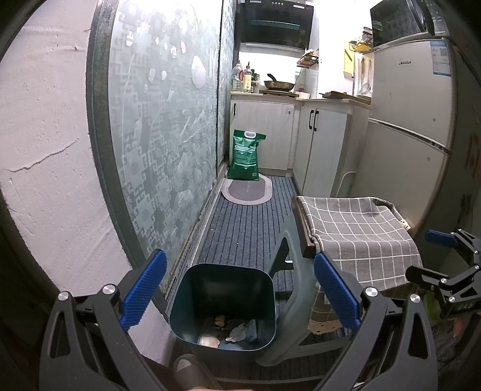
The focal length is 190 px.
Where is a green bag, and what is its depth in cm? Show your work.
Pixel: (244, 168)
Endpoints: (243, 179), (250, 131)
Size in pixels = sqrt((250 - 243)**2 + (179 - 131)**2) = 49 px
True size ~ 42.0 cm
Distance = focal length * true size / size in pixels = 190 * 42.0 / 49 = 162.9 cm
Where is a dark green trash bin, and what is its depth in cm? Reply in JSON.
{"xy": [239, 294], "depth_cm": 49.1}
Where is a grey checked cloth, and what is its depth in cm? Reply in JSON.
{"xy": [366, 239], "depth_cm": 30.0}
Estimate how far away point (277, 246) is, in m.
0.506
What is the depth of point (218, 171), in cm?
129.9
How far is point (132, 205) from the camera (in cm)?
34.8
